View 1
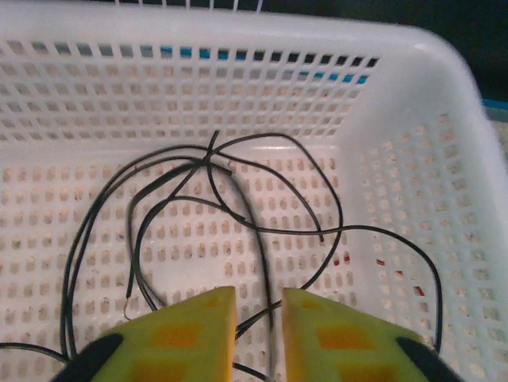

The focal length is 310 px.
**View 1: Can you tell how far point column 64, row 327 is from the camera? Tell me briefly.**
The camera is 0.195 m from point column 64, row 327.

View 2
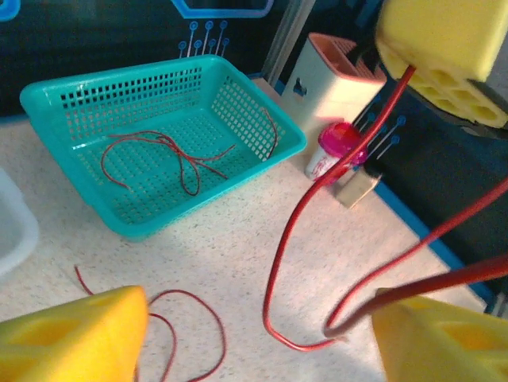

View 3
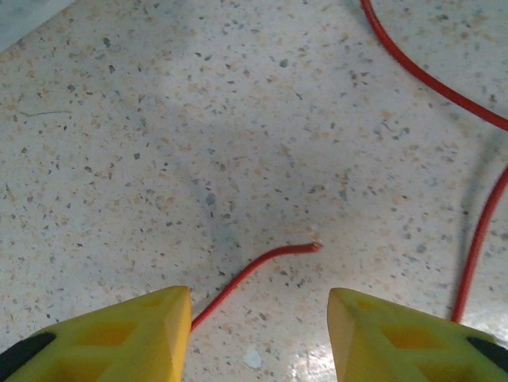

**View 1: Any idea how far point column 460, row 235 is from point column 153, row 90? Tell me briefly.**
It comes to 0.207 m.

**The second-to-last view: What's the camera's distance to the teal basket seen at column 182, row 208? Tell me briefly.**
Maybe 0.365 m.

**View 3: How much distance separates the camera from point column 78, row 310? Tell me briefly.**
0.147 m from the camera.

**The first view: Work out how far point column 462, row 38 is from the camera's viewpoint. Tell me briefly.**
I'd say 0.261 m.

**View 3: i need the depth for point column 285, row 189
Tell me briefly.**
0.125 m, roughly.

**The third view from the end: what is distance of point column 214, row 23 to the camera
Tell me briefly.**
It's 0.160 m away.

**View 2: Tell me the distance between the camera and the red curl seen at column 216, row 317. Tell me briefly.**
0.406 m.

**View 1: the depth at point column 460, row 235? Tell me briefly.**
Roughly 0.179 m.

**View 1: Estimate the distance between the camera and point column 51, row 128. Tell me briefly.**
Its depth is about 0.208 m.

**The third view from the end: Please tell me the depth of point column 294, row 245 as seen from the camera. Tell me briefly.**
Roughly 0.240 m.

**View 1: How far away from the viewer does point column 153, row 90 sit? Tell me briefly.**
Its depth is about 0.195 m.

